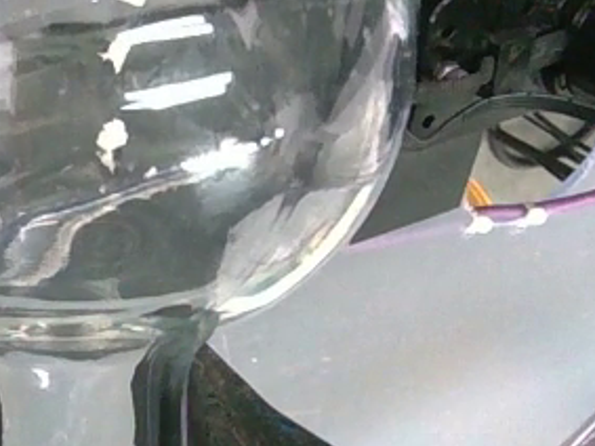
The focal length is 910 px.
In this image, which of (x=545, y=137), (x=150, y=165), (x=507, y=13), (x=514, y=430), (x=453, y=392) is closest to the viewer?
(x=150, y=165)

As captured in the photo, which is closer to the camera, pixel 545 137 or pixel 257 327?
pixel 257 327

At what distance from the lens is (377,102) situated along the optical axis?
0.112 metres

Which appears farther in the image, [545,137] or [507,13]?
[545,137]

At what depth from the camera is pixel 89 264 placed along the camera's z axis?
0.304 ft

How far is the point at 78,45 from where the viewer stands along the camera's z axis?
8.5 centimetres

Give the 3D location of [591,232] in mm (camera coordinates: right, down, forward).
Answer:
(157, 6, 551)

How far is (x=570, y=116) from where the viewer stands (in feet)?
1.520

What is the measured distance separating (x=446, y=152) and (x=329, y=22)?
0.327 m

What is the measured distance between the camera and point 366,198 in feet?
0.388

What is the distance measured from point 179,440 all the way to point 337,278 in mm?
316

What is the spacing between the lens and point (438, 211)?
446 millimetres

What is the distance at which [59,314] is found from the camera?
3.76 inches

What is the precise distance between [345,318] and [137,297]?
14.29 inches

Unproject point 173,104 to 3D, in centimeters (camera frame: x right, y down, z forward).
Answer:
(-1.2, -1.2, 9.0)

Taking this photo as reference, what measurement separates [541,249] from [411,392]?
0.106 m

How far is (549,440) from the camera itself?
71.3 cm
